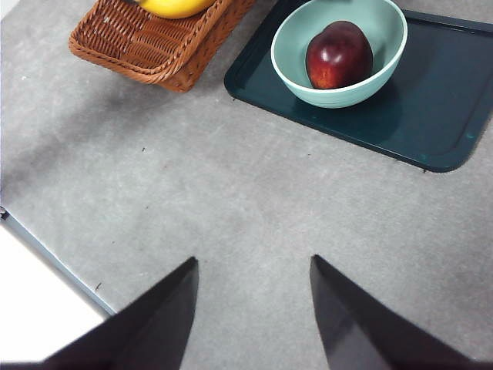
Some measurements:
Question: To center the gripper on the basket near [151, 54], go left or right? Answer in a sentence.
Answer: That's left.

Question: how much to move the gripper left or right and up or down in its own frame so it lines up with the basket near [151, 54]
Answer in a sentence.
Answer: The alignment correction needed for the basket near [151, 54] in the end effector's frame is 5.3 inches left and 2.6 inches up.

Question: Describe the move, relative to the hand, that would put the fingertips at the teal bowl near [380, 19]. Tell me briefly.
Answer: About 4.7 inches right, 3.8 inches up and 10.1 inches forward.

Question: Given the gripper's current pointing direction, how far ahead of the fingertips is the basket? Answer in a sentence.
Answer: The basket is 15.5 inches ahead.

